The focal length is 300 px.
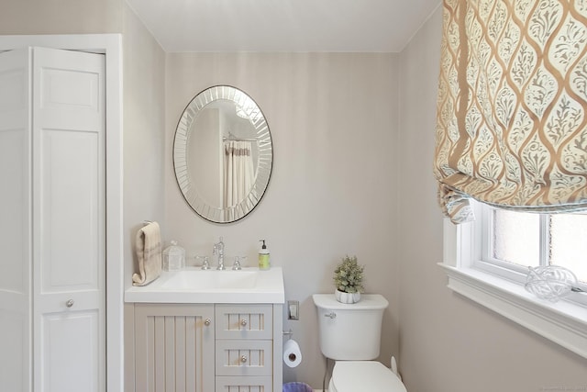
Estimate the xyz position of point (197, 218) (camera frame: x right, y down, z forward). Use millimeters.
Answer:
(-637, 146, 2021)

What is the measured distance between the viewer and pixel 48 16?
56.8 inches

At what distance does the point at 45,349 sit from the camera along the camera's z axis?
1409 mm

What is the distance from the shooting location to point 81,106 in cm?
143

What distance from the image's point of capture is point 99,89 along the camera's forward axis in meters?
1.45

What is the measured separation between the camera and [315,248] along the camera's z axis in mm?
2018

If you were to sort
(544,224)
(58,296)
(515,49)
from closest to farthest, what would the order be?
(515,49) → (544,224) → (58,296)

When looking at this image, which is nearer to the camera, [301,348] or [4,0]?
[4,0]

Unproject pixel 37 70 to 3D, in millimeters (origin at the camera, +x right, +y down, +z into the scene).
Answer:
(-1166, -572, 1385)

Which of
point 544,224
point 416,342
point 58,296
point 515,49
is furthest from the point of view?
point 416,342

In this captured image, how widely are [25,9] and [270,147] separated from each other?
4.49 ft

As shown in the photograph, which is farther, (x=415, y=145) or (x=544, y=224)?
(x=415, y=145)

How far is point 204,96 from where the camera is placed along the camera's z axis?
78.9 inches

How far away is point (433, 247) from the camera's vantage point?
1.54m

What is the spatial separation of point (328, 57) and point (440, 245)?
1.36 meters

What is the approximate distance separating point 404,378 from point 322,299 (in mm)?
718

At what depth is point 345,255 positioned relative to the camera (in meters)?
2.02

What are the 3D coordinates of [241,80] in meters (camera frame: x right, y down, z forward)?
(-0.34, -0.76, 2.01)

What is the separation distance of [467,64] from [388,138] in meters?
0.95

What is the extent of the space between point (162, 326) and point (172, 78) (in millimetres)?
1516

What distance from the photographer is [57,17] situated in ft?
4.74

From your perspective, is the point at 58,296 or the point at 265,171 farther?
the point at 265,171

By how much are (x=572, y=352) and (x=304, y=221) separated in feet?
4.63
